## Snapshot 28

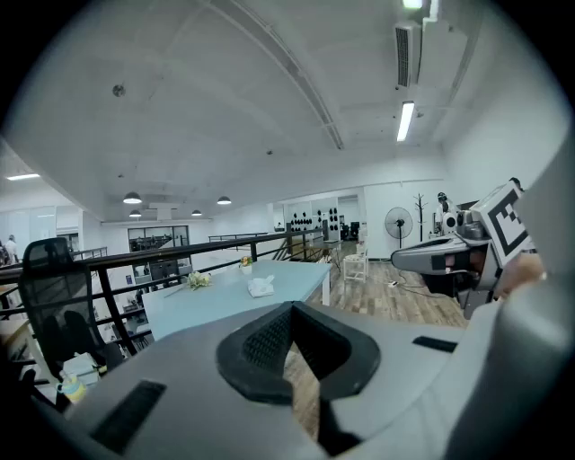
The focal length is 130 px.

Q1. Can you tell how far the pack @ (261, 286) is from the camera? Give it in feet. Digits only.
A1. 2.2

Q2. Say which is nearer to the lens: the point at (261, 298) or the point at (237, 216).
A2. point at (261, 298)

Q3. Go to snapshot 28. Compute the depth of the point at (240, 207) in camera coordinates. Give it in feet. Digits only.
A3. 16.7

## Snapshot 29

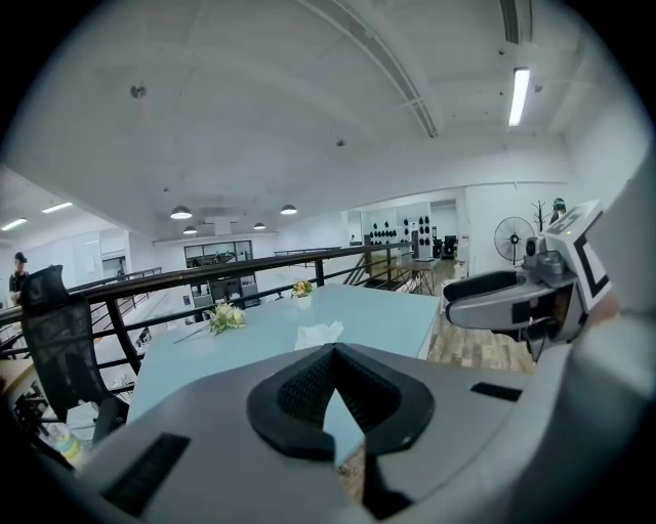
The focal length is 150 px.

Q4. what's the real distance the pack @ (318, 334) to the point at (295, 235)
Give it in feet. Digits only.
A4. 17.2

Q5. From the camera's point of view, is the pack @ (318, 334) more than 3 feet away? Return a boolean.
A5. false

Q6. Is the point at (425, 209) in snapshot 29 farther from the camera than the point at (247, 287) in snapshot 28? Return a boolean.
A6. true

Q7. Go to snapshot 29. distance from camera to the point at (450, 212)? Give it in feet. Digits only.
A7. 13.5

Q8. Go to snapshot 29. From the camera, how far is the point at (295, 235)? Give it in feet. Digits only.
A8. 17.6

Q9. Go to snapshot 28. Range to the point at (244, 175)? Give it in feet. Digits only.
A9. 15.7

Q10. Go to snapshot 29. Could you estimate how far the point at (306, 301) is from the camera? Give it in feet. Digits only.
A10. 2.4

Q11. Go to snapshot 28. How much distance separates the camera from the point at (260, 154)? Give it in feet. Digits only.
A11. 12.2

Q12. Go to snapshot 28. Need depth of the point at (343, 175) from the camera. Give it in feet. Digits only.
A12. 11.7

